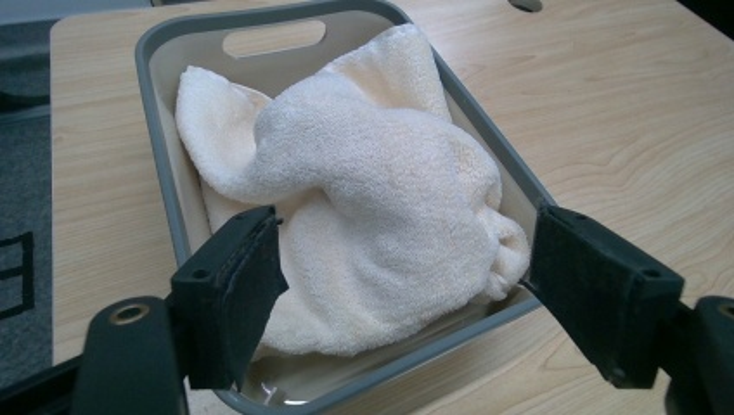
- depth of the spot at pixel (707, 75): 457mm.
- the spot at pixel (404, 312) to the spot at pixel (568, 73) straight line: 382mm.
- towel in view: Yes.
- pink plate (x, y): Not in frame.
